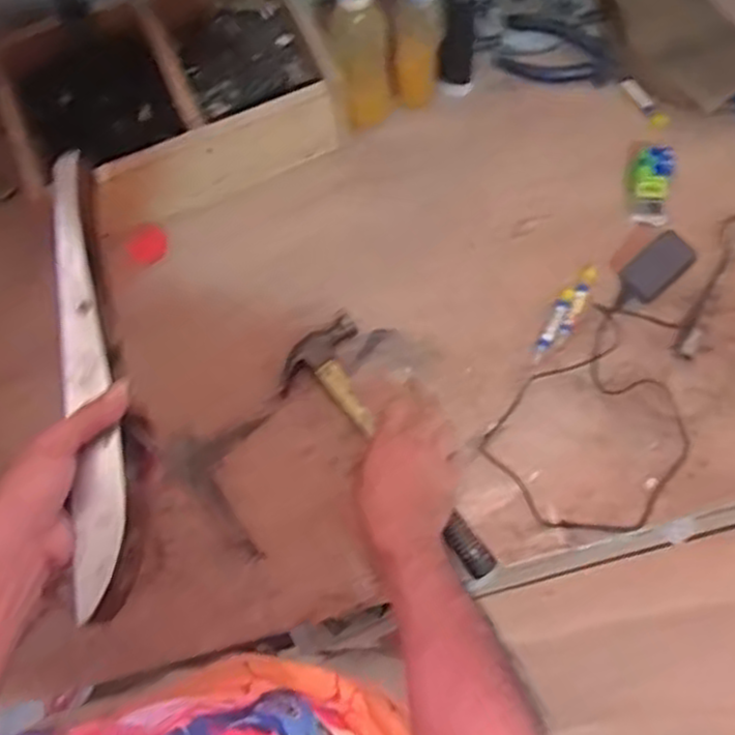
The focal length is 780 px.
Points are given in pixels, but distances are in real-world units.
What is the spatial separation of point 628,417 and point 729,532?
0.836 metres

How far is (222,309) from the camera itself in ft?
2.817

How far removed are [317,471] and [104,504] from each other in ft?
0.888

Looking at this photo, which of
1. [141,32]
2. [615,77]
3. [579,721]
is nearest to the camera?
[141,32]

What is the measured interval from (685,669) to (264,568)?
101.1cm

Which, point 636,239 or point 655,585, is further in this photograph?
point 655,585

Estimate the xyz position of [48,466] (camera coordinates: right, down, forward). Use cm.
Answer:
(-22.0, 6.8, 53.7)

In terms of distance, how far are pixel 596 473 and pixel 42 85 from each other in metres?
0.711

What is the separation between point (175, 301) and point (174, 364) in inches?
2.80

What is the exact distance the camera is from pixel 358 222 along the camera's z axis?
2.894 ft

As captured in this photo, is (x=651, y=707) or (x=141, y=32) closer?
(x=141, y=32)

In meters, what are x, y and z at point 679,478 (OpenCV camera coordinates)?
(0.309, 0.110, 0.773)

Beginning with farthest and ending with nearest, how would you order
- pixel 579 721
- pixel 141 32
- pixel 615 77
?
pixel 579 721 → pixel 615 77 → pixel 141 32

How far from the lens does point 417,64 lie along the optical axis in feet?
2.843

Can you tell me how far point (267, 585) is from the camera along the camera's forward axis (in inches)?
29.83

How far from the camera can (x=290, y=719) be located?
415mm

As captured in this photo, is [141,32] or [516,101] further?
[516,101]

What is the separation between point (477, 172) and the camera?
89.8 centimetres

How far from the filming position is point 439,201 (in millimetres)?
888

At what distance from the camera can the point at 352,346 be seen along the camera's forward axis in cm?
83.2

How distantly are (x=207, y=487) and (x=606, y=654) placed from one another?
3.166 feet

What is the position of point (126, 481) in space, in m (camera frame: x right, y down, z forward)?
(-0.176, 0.084, 0.572)

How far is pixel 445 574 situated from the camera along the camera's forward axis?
1.940 feet
